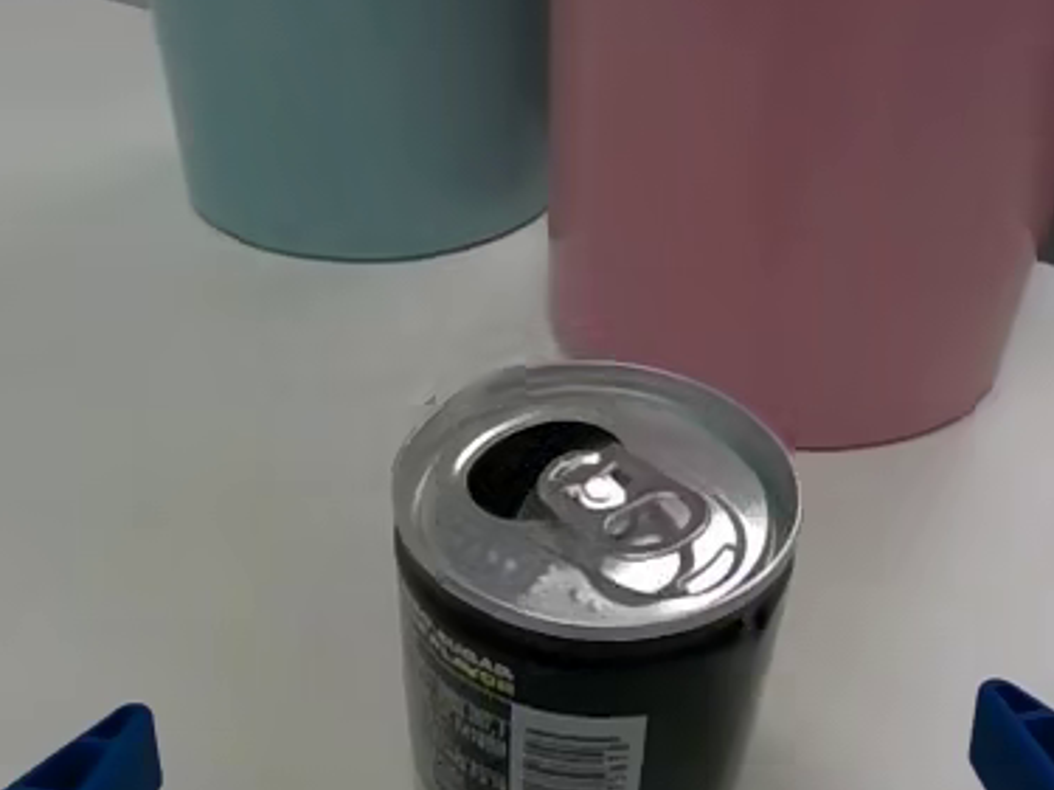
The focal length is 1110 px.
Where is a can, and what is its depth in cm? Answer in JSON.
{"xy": [588, 701], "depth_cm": 12.8}
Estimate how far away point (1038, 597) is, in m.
0.27
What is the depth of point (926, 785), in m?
0.23
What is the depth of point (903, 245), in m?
0.28
